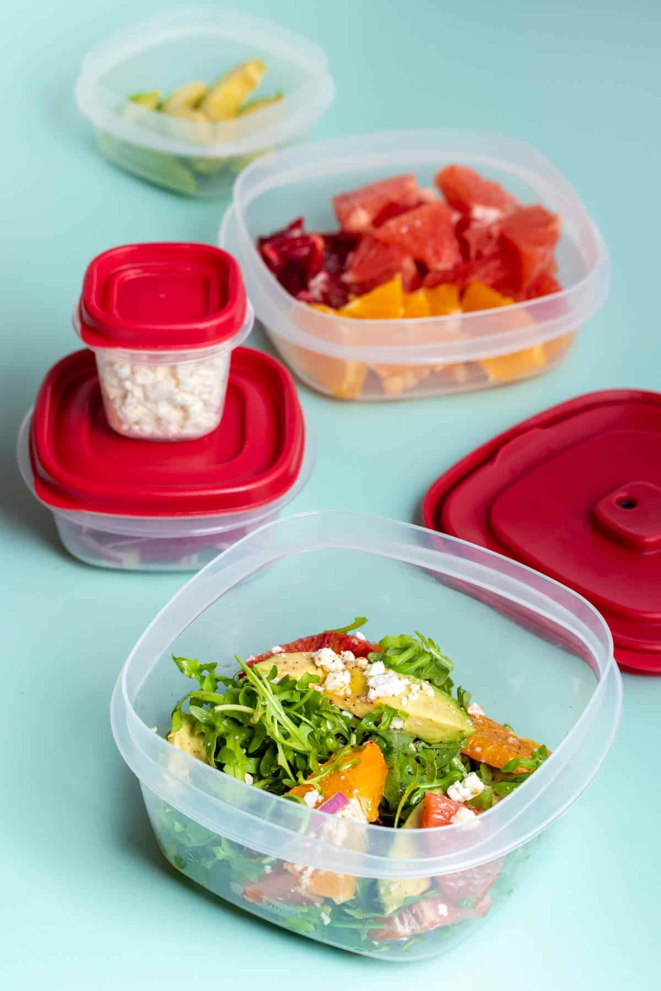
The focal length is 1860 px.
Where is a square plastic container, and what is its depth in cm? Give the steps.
Pixel: (396, 599)
Endpoints: (139, 778), (611, 663)
Span in pixels = sqrt((611 - 139)^2 + (778 - 663)^2) = 486 px
Actual span: about 17.5 cm
Distance = focal length * actual span / span in pixels = 1860 * 17.5 / 486 = 67.0 cm
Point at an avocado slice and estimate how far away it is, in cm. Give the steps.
Pixel: (419, 709)
Endpoints: (261, 662), (473, 729)
Span in pixels = sqrt((473 - 261)^2 + (729 - 662)^2) = 222 px
Actual span: about 7.8 cm
Distance = focal length * actual span / span in pixels = 1860 * 7.8 / 222 = 65.4 cm
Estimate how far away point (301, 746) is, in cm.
63.2
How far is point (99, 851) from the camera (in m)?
0.668
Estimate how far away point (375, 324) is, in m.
0.827
